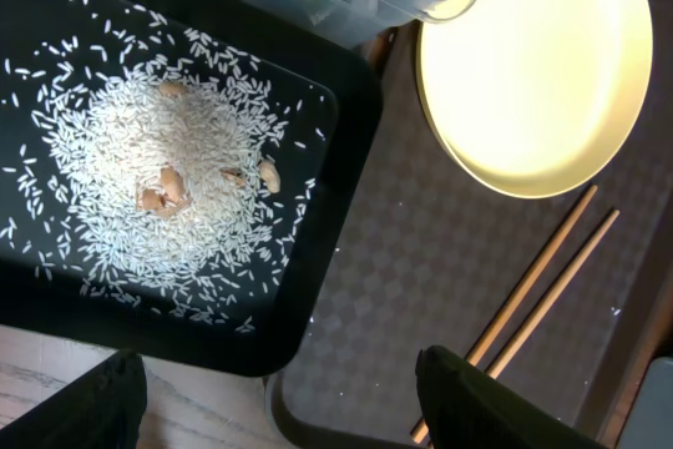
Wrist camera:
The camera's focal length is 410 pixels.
### Is the yellow plate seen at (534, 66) rightward of where the gripper currently is? True or false?
True

### 10 centimetres forward along the gripper axis — would that still leave it short of the yellow plate? True or false?
True

### For the yellow plate, give the up-or-down offset from the gripper's boresight in the wrist image. Use cm. Round it.
5 up

